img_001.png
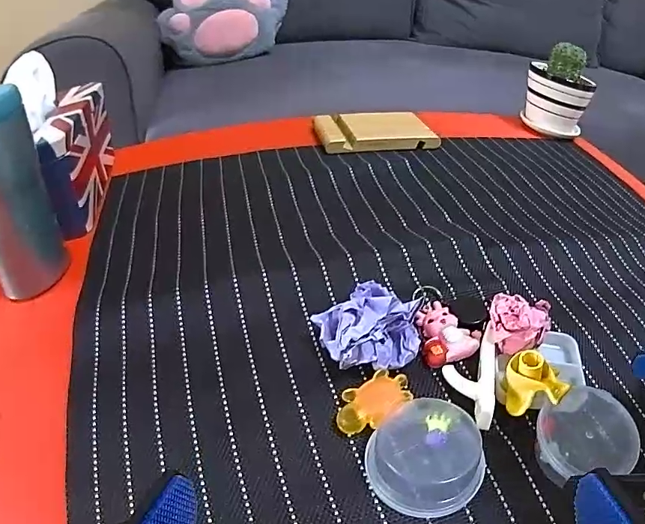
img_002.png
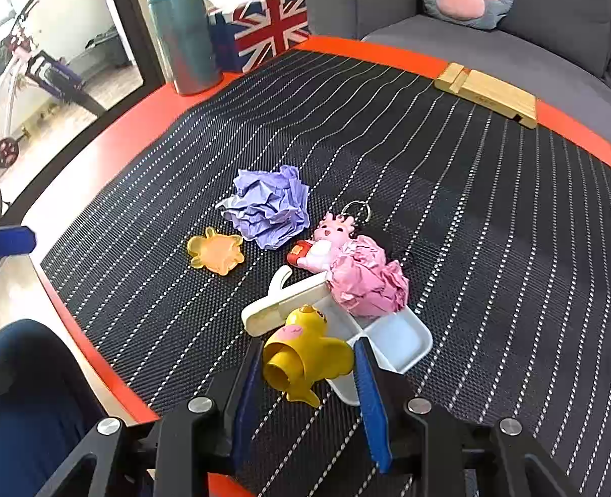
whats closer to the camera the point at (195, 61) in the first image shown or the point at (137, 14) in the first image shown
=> point at (137, 14) in the first image shown
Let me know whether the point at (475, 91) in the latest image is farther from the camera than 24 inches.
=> No
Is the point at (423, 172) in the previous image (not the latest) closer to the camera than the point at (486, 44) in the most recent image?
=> Yes
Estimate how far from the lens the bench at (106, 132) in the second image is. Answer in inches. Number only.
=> 13.2
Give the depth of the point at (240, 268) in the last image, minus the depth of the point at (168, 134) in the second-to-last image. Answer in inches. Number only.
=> -17.2
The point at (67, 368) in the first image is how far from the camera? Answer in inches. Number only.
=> 10.4
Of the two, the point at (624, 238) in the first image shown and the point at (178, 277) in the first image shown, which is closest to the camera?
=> point at (178, 277) in the first image shown
